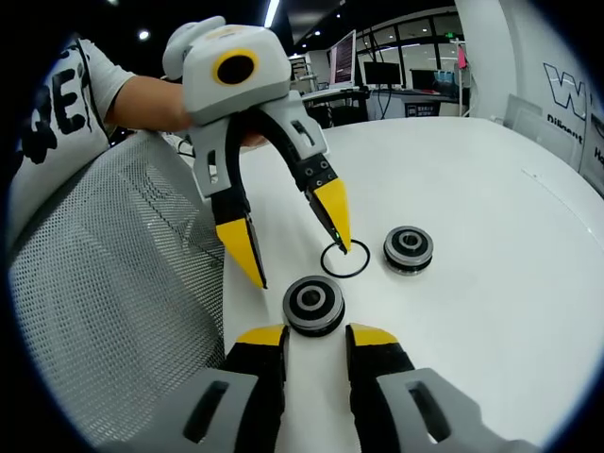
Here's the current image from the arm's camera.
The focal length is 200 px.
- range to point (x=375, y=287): 14.5 cm
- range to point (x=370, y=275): 15.5 cm
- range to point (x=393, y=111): 170.4 cm
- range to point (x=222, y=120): 12.3 cm
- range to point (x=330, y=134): 48.8 cm
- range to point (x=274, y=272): 17.7 cm
